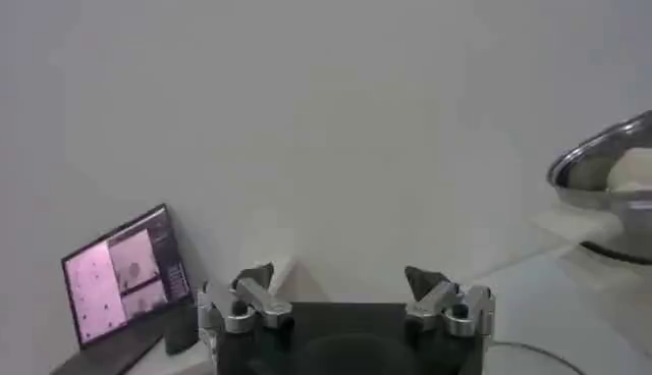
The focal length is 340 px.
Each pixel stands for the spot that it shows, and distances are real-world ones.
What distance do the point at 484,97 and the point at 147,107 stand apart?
73.9cm

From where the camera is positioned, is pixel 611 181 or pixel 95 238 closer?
pixel 611 181

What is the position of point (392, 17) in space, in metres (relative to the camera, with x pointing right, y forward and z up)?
(0.133, 0.644, 0.327)

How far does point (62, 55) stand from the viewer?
2.658ft

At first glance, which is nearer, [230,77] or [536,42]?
[536,42]

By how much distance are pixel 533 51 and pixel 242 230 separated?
0.694 metres

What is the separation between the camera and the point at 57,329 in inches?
37.71

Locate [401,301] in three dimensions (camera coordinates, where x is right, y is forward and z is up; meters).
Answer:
(0.174, 0.746, -0.252)

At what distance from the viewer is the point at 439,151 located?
0.672m

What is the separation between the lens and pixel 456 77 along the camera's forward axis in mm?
641

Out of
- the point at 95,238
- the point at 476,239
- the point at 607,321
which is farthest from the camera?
the point at 95,238

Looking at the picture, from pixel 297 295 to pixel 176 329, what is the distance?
12.24 inches

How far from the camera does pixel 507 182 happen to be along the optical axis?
0.656 meters

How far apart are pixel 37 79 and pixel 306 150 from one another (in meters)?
0.714

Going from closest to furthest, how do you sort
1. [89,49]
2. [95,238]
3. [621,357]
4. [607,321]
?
[621,357] < [607,321] < [89,49] < [95,238]

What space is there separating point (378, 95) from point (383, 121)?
54 mm

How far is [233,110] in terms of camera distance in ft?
2.445

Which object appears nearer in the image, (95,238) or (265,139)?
(265,139)

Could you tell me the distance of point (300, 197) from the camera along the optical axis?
0.748 meters

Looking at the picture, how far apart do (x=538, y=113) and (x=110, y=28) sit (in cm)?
93.6

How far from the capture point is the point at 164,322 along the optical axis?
2.344 feet

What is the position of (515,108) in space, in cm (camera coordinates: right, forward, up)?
(36.3, 63.0, 15.0)

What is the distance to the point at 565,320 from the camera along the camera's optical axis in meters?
0.483
